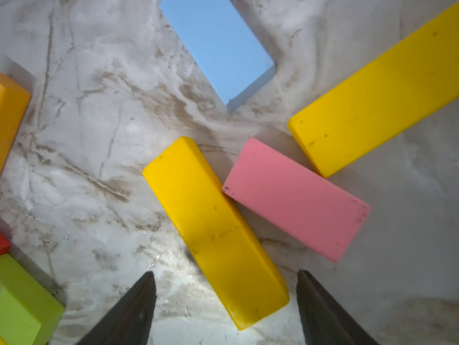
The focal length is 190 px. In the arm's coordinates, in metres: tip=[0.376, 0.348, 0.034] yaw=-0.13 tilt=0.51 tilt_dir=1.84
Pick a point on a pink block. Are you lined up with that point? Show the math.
Pink block: at (316, 211)
Going straight down, the gripper lands at: (228, 281)
Error right in the picture ≈ 0.039 m
Error up in the picture ≈ 0.035 m
Picture right, in the arm's axes = (cos(yaw), sin(yaw)) = (cos(-0.13), sin(-0.13)) = (0.992, -0.130)
Picture up, in the arm's axes = (-sin(yaw), cos(yaw)) = (0.130, 0.992)
Move = error right × picture right + error up × picture up = 0.039 × (0.992, -0.130) + 0.035 × (0.130, 0.992) = (0.043, 0.030) m
Goal = tip + move = (0.376, 0.348) + (0.043, 0.030) = (0.419, 0.378) m
Length of the move = √(0.043² + 0.030²) = 0.052 m
Lined up (within 0.02 m)? 0.052 ≥ 0.02, so no
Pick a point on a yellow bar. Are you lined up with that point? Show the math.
Yellow bar: at (452, 55)
Going straight down, the gripper lands at: (228, 281)
Error right in the picture ≈ 0.088 m
Error up in the picture ≈ 0.093 m
Picture right, in the arm's axes = (cos(yaw), sin(yaw)) = (cos(-0.13), sin(-0.13)) = (0.992, -0.130)
Picture up, in the arm's axes = (-sin(yaw), cos(yaw)) = (0.130, 0.992)
Move = error right × picture right + error up × picture up = 0.088 × (0.992, -0.130) + 0.093 × (0.130, 0.992) = (0.099, 0.081) m
Goal = tip + move = (0.376, 0.348) + (0.099, 0.081) = (0.475, 0.429) m
Length of the move = √(0.099² + 0.081²) = 0.128 m
Lined up (within 0.02 m)? 0.128 ≥ 0.02, so no
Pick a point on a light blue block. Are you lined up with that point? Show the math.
Light blue block: at (224, 47)
Going straight down, the gripper lands at: (228, 281)
Error right in the picture ≈ -0.003 m
Error up in the picture ≈ 0.105 m
Picture right, in the arm's axes = (cos(yaw), sin(yaw)) = (cos(-0.13), sin(-0.13)) = (0.992, -0.130)
Picture up, in the arm's axes = (-sin(yaw), cos(yaw)) = (0.130, 0.992)
Move = error right × picture right + error up × picture up = -0.003 × (0.992, -0.130) + 0.105 × (0.130, 0.992) = (0.011, 0.105) m
Goal = tip + move = (0.376, 0.348) + (0.011, 0.105) = (0.387, 0.453) m
Length of the move = √(0.011² + 0.105²) = 0.106 m
Lined up (within 0.02 m)? 0.106 ≥ 0.02, so no
